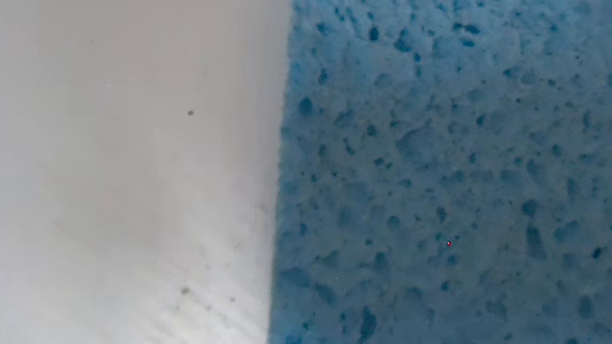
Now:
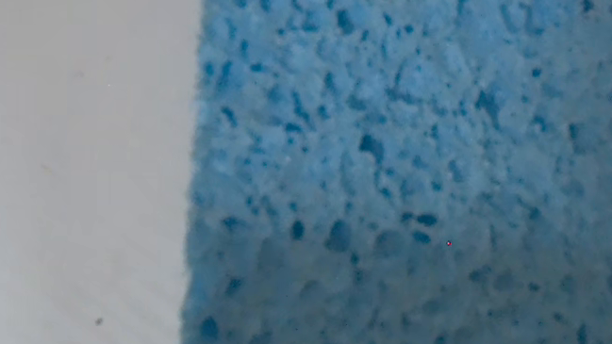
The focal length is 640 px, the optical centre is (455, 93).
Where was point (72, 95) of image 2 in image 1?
out of view
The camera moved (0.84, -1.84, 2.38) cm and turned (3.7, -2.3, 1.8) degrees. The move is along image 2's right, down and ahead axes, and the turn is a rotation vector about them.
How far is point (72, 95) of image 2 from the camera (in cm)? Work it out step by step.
Match in image 1: out of view, so can't triangulate
Depth by eye ≈ 8.9 cm
